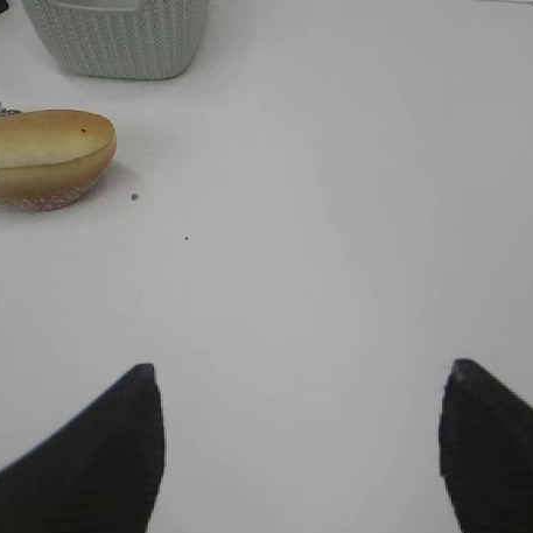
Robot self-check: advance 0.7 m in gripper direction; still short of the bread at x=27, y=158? no
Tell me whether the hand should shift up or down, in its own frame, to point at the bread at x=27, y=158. down
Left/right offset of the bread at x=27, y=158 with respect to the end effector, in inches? left 6.9
